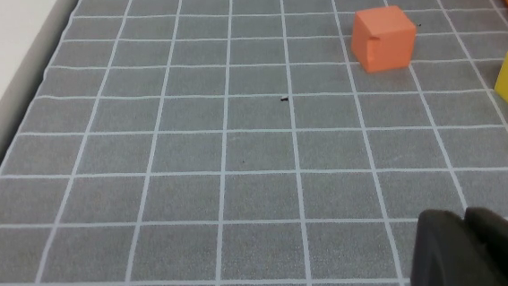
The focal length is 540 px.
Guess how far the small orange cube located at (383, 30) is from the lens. 41.7 centimetres
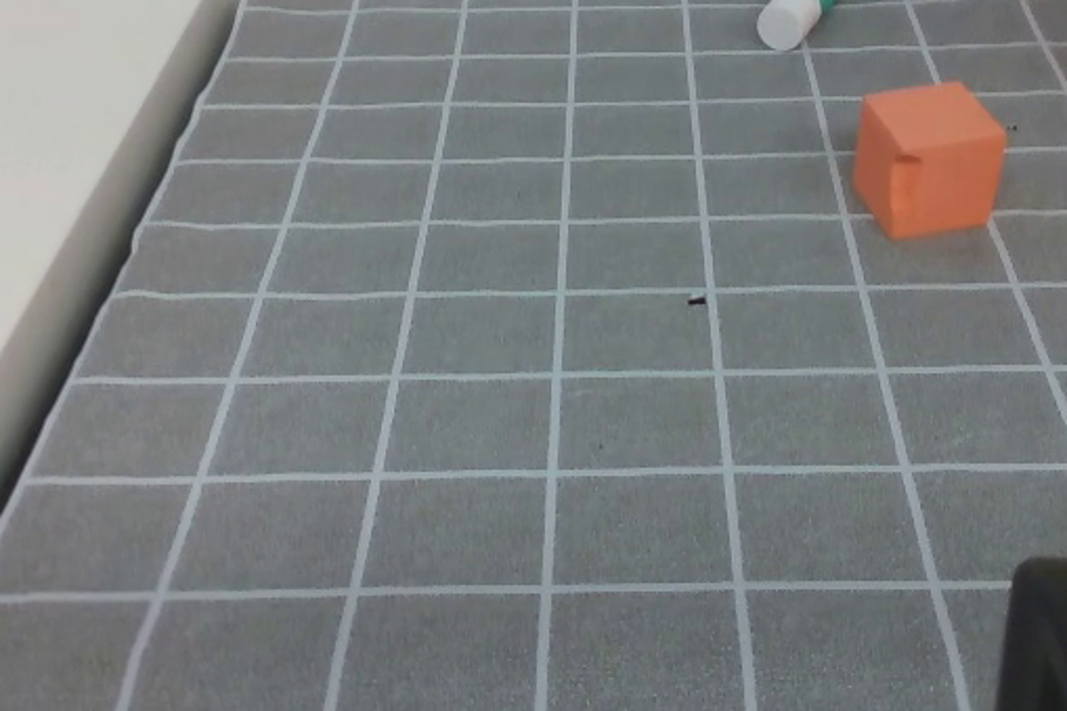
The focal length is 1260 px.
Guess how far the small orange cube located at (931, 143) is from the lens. 41.5 centimetres
